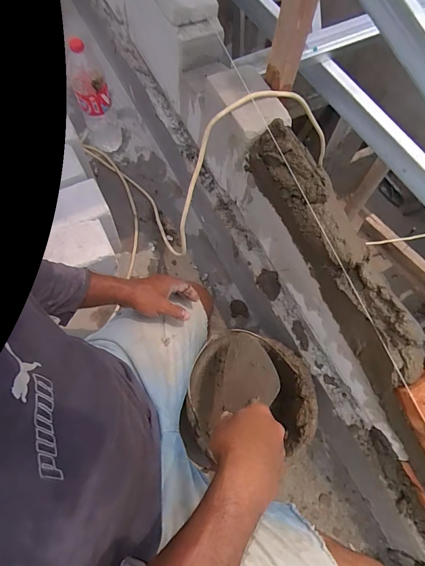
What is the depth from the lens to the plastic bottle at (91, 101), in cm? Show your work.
Edge pixels: (72, 36), (112, 152)
True size across the view ≈ 32.7 cm
Size in pixels = √((112 - 72)² + (152 - 36)²) = 123 px
Focal length ≈ 360 px
Distance from the camera = focal length · true size / size in pixels = 360 · 32.7 / 123 = 95.7 cm
